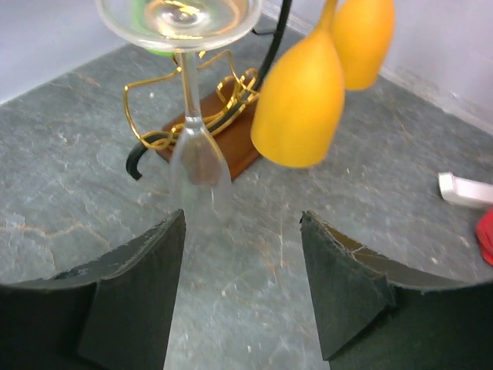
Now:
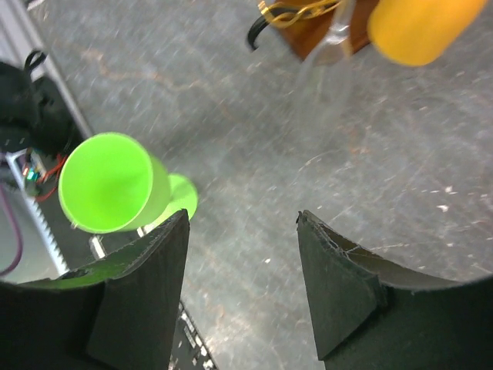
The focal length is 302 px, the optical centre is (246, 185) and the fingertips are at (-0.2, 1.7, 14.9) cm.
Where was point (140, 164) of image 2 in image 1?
out of view
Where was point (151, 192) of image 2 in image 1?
out of view
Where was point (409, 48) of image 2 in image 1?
[293, 151]
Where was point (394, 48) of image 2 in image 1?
[280, 155]
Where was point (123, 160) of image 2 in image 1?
out of view
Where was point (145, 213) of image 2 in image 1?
out of view
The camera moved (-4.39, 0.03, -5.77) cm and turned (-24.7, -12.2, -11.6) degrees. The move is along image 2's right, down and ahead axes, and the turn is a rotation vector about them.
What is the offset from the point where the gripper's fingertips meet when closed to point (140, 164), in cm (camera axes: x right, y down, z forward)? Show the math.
Same point in image 1: out of view, so can't triangulate
Depth by eye ≈ 31.2 cm
Right of the camera = (x − centre x) × depth / focal length = (140 − 246) × 31.2 / 302 = -11.0 cm
Down from the camera = (y − centre y) × depth / focal length = (164 − 185) × 31.2 / 302 = -2.2 cm
Offset = (right, down, depth) − fingertips = (-11.0, -2.2, 31.2) − (-0.2, 1.7, 14.9) = (-10.8, -3.9, 16.3) cm
Between the fingers? no
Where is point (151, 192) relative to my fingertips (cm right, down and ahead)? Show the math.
Same point in image 1: out of view, so can't triangulate
Depth by eye ≈ 25.1 cm
Right of the camera = (x − centre x) × depth / focal length = (151 − 246) × 25.1 / 302 = -7.9 cm
Down from the camera = (y − centre y) × depth / focal length = (192 − 185) × 25.1 / 302 = 0.6 cm
Offset = (right, down, depth) − fingertips = (-7.9, 0.6, 25.1) − (-0.2, 1.7, 14.9) = (-7.7, -1.1, 10.2) cm
Between the fingers? no
